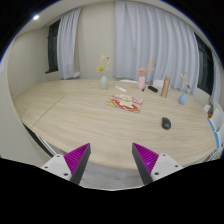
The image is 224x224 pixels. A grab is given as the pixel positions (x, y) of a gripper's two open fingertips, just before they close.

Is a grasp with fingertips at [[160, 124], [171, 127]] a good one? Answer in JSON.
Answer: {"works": true}

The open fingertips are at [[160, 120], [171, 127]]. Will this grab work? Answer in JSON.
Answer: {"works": true}

